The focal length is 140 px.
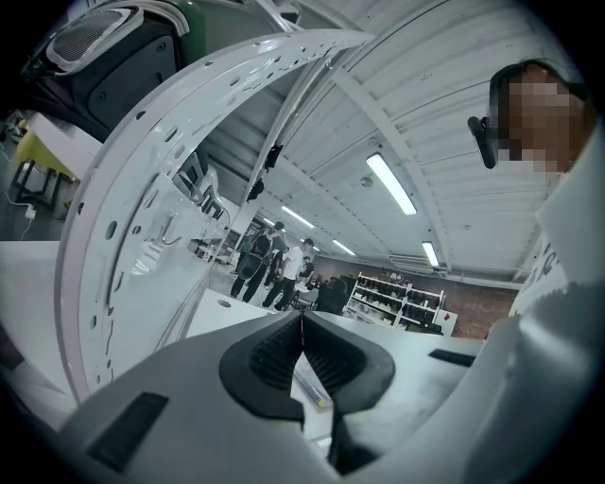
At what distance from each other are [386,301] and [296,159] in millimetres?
4339

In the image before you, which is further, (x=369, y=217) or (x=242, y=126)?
(x=369, y=217)

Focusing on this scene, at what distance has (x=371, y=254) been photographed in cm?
466.8

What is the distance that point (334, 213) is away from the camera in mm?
3690

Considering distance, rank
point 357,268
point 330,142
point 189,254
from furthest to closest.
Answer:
point 357,268 > point 330,142 > point 189,254

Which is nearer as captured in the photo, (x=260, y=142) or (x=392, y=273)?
(x=260, y=142)

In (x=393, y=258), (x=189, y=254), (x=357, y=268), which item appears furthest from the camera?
(x=357, y=268)

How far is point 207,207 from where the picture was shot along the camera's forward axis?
836 mm

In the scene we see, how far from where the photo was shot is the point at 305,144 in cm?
206.9

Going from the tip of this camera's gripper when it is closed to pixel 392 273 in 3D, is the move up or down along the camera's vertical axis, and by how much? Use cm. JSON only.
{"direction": "down", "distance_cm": 95.1}

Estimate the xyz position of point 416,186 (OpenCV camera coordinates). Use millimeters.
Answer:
(1565, -741, 1545)

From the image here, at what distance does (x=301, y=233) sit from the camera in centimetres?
456.5

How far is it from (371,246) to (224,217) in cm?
424.8

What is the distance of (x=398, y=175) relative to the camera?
1.777 meters

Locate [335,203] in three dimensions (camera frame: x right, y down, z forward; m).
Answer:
(0.815, -0.885, 3.218)

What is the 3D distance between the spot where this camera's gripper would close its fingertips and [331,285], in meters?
1.747

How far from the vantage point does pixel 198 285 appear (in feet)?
2.735

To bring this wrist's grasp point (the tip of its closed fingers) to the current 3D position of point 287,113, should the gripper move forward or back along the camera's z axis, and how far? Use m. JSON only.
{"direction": "forward", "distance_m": 0.232}

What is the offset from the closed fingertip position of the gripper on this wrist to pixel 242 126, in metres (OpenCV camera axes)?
(-0.251, -0.542, 0.373)

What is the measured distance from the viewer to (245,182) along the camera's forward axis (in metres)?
0.970

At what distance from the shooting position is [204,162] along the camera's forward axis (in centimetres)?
44.1

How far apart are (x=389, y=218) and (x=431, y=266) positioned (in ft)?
7.090

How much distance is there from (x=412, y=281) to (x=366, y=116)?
170.47 inches

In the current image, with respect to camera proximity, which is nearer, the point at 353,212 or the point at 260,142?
the point at 260,142

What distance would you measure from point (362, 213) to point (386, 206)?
686 millimetres

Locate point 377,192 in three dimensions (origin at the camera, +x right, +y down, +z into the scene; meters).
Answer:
(1.408, -0.897, 2.339)

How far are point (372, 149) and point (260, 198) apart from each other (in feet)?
10.908
